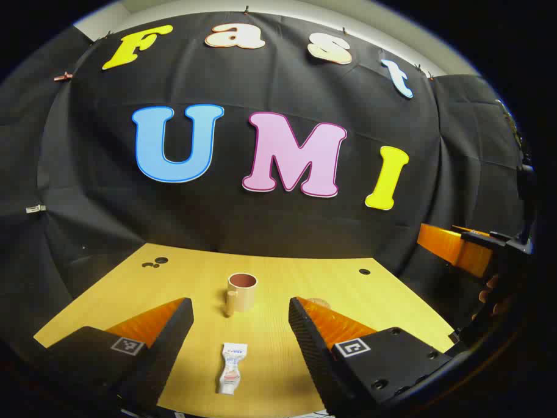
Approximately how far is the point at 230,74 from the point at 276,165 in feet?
1.323

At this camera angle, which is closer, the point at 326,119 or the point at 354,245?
the point at 326,119

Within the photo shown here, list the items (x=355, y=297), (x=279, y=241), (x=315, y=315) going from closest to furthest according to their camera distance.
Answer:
(x=315, y=315), (x=355, y=297), (x=279, y=241)

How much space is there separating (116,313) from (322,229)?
754 millimetres

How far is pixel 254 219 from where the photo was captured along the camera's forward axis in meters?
0.706

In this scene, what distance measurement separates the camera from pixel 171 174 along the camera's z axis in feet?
1.927

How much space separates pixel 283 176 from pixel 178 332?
0.612 m

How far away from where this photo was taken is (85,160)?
478 mm

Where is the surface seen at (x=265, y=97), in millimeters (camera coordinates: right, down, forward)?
(-24, -419, 550)

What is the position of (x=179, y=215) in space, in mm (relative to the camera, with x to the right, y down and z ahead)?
(-368, 24, 659)

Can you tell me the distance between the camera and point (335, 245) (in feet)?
2.605

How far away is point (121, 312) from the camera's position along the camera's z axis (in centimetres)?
29.4

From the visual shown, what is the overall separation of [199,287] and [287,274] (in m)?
0.308

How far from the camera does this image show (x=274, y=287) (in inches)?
22.58

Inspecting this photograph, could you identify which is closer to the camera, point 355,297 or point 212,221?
point 355,297

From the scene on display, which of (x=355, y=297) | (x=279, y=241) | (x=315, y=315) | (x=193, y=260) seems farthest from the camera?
(x=279, y=241)

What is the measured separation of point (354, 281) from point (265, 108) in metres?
0.748

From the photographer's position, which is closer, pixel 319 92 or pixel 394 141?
pixel 319 92

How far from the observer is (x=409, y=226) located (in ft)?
2.649

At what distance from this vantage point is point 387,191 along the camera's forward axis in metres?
0.721

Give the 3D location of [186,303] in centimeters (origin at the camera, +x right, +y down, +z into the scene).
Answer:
(-6.6, 8.1, 11.9)

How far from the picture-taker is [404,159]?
67.2 centimetres
